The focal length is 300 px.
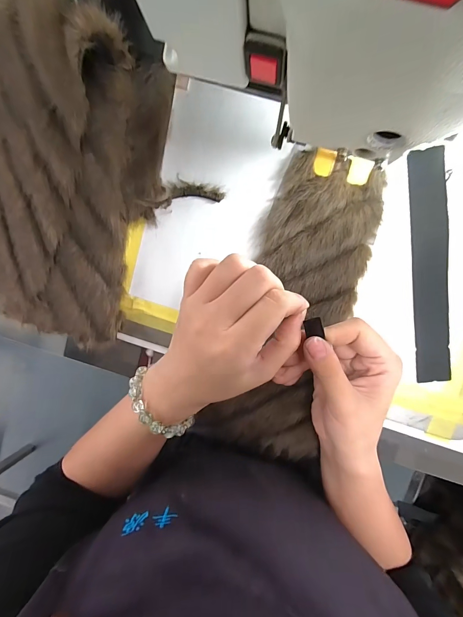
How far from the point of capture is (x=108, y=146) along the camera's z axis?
10.39 inches

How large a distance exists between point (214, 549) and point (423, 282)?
270 millimetres

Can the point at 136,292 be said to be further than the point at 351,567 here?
Yes

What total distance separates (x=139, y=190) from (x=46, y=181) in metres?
0.076

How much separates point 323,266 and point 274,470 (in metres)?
0.205

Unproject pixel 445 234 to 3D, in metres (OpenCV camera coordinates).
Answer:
(0.187, -0.064, 0.260)

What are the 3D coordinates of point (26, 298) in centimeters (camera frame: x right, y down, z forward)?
(-19.3, -0.9, 28.5)

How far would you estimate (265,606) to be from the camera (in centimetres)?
15.9

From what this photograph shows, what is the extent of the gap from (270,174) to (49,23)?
0.604 ft

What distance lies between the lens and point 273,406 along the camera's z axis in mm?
271

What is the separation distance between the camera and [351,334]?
0.202 meters

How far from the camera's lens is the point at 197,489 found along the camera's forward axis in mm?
241

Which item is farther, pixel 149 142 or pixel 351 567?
pixel 149 142

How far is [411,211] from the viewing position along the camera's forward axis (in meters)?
0.264

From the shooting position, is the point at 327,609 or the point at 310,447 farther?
the point at 310,447

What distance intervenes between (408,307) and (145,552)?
0.283 m

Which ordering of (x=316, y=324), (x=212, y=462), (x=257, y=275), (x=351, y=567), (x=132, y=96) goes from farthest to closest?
(x=212, y=462)
(x=132, y=96)
(x=351, y=567)
(x=316, y=324)
(x=257, y=275)

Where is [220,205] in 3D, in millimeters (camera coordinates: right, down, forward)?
(-9, -94, 280)

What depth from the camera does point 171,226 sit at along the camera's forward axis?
0.941 ft

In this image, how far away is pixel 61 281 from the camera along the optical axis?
288 millimetres

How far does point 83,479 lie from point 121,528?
7.4 cm

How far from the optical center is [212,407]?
0.901ft

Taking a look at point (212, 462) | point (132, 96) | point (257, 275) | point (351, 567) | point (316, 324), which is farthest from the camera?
point (212, 462)
